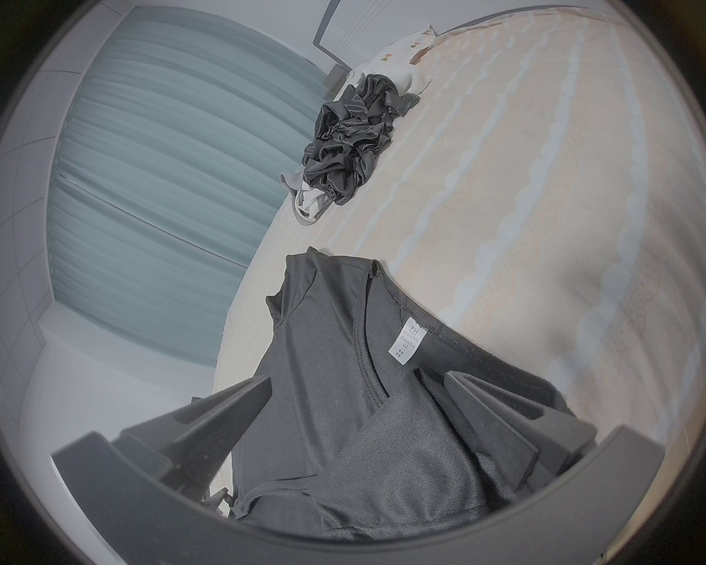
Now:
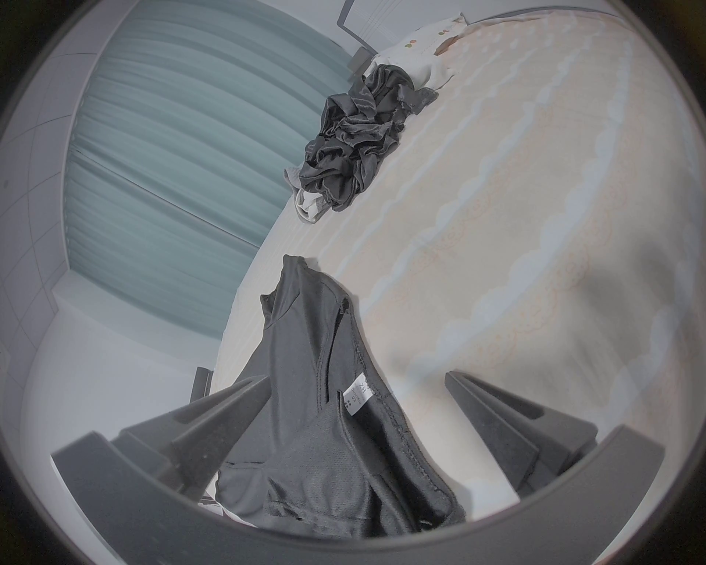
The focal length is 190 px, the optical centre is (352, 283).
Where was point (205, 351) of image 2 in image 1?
[197, 380]
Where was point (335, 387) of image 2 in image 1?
[377, 346]
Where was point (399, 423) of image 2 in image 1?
[464, 345]
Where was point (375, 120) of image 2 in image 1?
[368, 122]
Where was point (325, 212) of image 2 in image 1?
[327, 209]
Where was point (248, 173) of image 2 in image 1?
[233, 193]
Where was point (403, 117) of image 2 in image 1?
[391, 120]
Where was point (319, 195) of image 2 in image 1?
[320, 193]
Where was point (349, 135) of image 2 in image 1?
[346, 136]
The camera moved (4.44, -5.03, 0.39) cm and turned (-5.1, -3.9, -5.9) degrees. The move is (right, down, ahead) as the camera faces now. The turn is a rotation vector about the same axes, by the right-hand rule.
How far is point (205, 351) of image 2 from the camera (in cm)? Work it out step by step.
In image 1: (197, 380)
Lens distortion: too large to triangulate
Estimated depth: about 200.2 cm
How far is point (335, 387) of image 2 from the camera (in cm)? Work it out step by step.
In image 1: (377, 346)
Lens distortion: too large to triangulate
Estimated depth: about 15.9 cm
